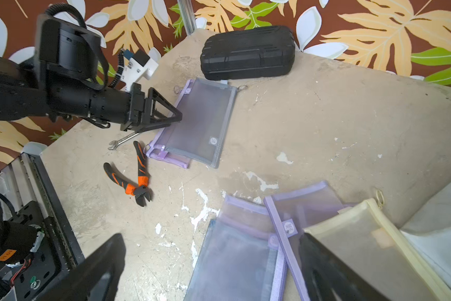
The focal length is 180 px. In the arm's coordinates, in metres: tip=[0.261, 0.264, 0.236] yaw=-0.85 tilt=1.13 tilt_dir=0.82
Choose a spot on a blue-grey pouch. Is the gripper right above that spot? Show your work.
Blue-grey pouch: pixel (232, 261)
Going straight down, the gripper lands at: (240, 271)
Gap right in the picture ≈ -0.009 m
Gap up in the picture ≈ 0.012 m
Picture right, in the arm's axes = (cos(yaw), sin(yaw)) = (cos(-0.85), sin(-0.85)) = (0.660, -0.751)
Picture up, in the arm's axes = (-sin(yaw), cos(yaw)) = (0.751, 0.660)
Move = gap right × picture right + gap up × picture up = -0.009 × (0.660, -0.751) + 0.012 × (0.751, 0.660) = (0.003, 0.015) m
New position = tip + move = (0.261, 0.264) + (0.003, 0.015) = (0.264, 0.279) m
Length of the move = √(0.003² + 0.015²) = 0.015 m
Lined up (within 0.02 m)? 0.015 < 0.02, so yes
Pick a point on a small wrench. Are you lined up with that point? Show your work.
Small wrench: pixel (121, 142)
Going straight down, the gripper lands at: (240, 271)
Gap right in the picture ≈ -0.287 m
Gap up in the picture ≈ 0.267 m
Picture right, in the arm's axes = (cos(yaw), sin(yaw)) = (cos(-0.85), sin(-0.85)) = (0.660, -0.751)
Picture up, in the arm's axes = (-sin(yaw), cos(yaw)) = (0.751, 0.660)
Move = gap right × picture right + gap up × picture up = -0.287 × (0.660, -0.751) + 0.267 × (0.751, 0.660) = (0.011, 0.392) m
New position = tip + move = (0.261, 0.264) + (0.011, 0.392) = (0.272, 0.656) m
Length of the move = √(0.011² + 0.392²) = 0.392 m
Lined up (within 0.02 m)? 0.392 ≥ 0.02, so no
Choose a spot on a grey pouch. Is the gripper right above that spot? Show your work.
Grey pouch: pixel (203, 123)
Going straight down, the gripper lands at: (240, 271)
Gap right in the picture ≈ -0.064 m
Gap up in the picture ≈ 0.286 m
Picture right, in the arm's axes = (cos(yaw), sin(yaw)) = (cos(-0.85), sin(-0.85)) = (0.660, -0.751)
Picture up, in the arm's axes = (-sin(yaw), cos(yaw)) = (0.751, 0.660)
Move = gap right × picture right + gap up × picture up = -0.064 × (0.660, -0.751) + 0.286 × (0.751, 0.660) = (0.173, 0.237) m
New position = tip + move = (0.261, 0.264) + (0.173, 0.237) = (0.434, 0.501) m
Length of the move = √(0.173² + 0.237²) = 0.293 m
Lined up (within 0.02 m)? 0.293 ≥ 0.02, so no
